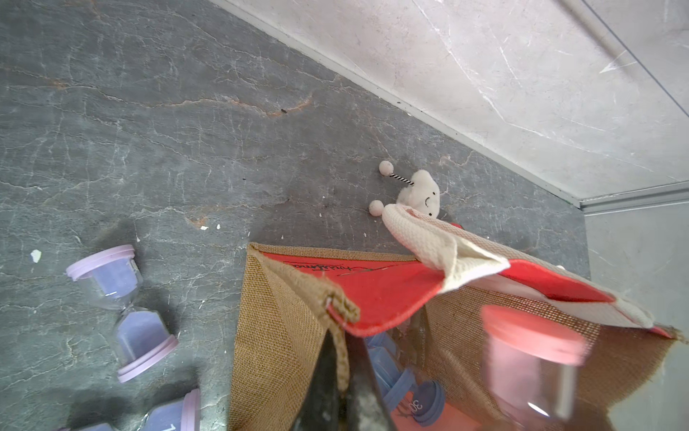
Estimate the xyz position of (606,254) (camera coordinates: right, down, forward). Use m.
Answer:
(0.641, 0.110, 0.586)

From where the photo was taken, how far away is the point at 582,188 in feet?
1.945

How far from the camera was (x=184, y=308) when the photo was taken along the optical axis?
0.812ft

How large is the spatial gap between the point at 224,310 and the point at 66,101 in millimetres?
252

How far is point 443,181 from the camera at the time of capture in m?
0.432

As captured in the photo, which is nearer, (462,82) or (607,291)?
(607,291)

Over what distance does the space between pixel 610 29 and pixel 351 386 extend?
460 millimetres

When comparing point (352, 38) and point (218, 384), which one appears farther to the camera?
point (352, 38)

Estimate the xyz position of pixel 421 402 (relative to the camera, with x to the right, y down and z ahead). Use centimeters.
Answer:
(8.4, 19.8, 26.0)

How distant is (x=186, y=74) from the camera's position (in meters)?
0.288

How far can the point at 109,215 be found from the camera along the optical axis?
0.237 m

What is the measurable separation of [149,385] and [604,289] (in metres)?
0.359

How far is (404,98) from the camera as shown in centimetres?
42.5

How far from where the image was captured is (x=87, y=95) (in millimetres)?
247

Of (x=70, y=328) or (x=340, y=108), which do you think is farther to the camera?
(x=340, y=108)

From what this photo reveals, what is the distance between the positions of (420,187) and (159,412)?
1.194 ft

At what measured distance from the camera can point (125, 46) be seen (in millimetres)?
269
